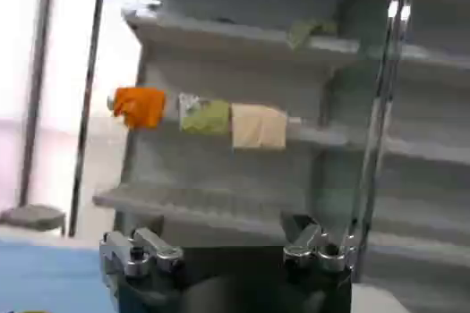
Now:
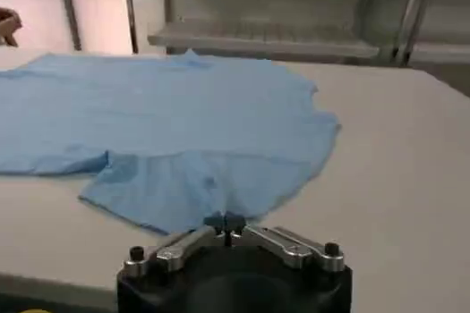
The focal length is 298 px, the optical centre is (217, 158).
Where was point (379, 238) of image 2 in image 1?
out of view
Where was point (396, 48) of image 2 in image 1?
[351, 236]
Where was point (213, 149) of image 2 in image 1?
out of view
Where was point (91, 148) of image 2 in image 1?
out of view
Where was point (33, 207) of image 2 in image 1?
out of view
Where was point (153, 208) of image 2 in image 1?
out of view
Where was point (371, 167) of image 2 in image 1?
out of view
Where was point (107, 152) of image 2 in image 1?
out of view
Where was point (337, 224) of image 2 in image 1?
out of view
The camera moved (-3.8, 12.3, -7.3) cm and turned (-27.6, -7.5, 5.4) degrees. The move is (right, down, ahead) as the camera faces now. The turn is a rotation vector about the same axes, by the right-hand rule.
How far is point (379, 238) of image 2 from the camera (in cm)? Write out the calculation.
Match in image 1: out of view, so can't triangulate
Estimated depth ≈ 23.0 cm
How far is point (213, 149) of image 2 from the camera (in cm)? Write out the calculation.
Match in image 1: out of view, so can't triangulate
Estimated depth ≈ 33.7 cm
